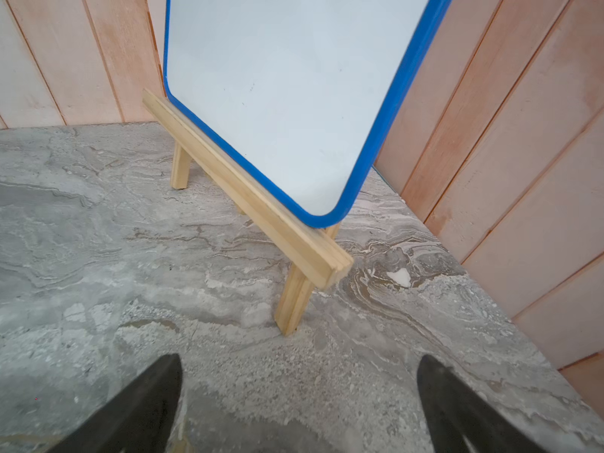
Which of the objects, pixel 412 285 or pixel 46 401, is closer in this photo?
pixel 46 401

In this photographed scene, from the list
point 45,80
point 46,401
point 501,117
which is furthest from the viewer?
point 45,80

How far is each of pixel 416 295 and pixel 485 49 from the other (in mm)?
247

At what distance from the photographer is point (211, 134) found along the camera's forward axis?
0.603 ft

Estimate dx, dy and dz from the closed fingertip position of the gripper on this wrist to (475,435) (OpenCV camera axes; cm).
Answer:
(4.6, 0.1, -2.8)

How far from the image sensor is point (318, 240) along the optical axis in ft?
0.411

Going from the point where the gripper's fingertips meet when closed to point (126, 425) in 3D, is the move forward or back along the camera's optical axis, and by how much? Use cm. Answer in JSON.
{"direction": "back", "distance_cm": 3.0}

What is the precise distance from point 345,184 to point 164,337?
0.154 metres

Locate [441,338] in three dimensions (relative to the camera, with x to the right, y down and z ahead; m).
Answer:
(0.109, 0.082, 0.201)

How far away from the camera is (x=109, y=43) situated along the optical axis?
30.3 cm

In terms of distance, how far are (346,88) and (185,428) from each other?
0.609 feet

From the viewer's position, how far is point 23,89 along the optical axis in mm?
298

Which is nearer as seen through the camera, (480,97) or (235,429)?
(235,429)

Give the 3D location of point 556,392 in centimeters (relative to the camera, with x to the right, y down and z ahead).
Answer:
(18.3, 11.1, 18.7)

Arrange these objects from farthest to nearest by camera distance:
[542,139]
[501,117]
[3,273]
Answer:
1. [501,117]
2. [542,139]
3. [3,273]

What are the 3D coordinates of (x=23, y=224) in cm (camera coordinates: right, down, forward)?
(-24.4, -0.2, 21.8)

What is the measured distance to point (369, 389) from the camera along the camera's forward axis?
0.556 ft

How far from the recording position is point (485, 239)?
0.966 ft

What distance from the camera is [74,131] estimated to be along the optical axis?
324 mm

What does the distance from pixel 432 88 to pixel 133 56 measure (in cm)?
38.4

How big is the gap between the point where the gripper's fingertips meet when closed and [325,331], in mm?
100

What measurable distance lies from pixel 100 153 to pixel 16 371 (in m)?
0.234

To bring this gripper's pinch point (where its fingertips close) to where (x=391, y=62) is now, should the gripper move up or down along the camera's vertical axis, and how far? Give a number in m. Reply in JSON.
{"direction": "up", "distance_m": 0.108}

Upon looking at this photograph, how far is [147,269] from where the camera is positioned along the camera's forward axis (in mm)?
205

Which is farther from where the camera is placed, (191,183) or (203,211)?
(191,183)

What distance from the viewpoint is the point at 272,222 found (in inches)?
5.33

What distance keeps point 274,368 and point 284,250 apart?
86 millimetres
